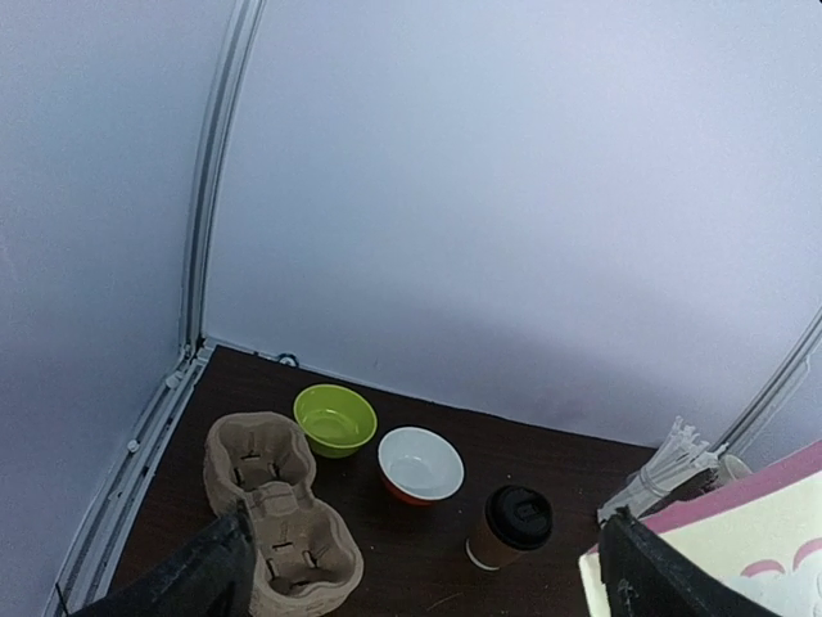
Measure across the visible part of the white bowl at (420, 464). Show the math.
Actual span ~ 11.2 cm
Edges: (379, 465), (463, 465)
Apparent span = 463 - 379 = 84 px
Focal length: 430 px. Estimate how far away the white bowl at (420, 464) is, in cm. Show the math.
Distance = focal length * actual span / apparent span = 430 * 11.2 / 84 = 57.3 cm
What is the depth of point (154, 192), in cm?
40.3
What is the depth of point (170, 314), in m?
0.568
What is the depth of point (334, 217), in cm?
57.7
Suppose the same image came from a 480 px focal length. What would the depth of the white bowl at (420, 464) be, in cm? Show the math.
Distance = focal length * actual span / apparent span = 480 * 11.2 / 84 = 64.0 cm
